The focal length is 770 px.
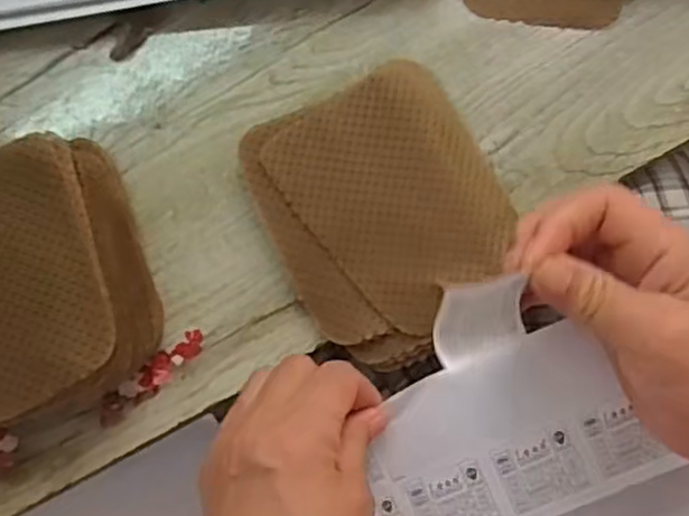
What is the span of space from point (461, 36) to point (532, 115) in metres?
0.058

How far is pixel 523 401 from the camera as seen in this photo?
358 millimetres

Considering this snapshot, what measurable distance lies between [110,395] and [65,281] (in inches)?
2.82

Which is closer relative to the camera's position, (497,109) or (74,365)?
(74,365)

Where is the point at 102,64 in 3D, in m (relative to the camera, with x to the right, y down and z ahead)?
(-0.133, -0.107, 0.436)

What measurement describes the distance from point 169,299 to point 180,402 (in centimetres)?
5.4

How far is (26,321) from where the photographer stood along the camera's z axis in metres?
0.366

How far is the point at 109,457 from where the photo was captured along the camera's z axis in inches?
15.87

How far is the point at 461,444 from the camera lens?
36.1 cm

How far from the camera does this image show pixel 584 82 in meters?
0.391

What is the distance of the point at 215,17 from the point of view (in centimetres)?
43.0

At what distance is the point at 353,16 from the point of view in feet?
1.384

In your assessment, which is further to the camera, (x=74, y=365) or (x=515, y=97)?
(x=515, y=97)

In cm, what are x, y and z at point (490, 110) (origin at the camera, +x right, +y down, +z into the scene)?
(7.6, -7.7, 39.7)

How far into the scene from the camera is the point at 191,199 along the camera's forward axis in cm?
41.7

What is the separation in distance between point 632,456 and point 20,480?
307 millimetres

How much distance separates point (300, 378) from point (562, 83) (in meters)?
0.203

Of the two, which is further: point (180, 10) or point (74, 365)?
point (180, 10)

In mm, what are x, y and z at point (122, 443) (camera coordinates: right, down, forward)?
(-113, 96, 402)

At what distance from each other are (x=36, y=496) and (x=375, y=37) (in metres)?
0.299

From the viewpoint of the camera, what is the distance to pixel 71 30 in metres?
0.440
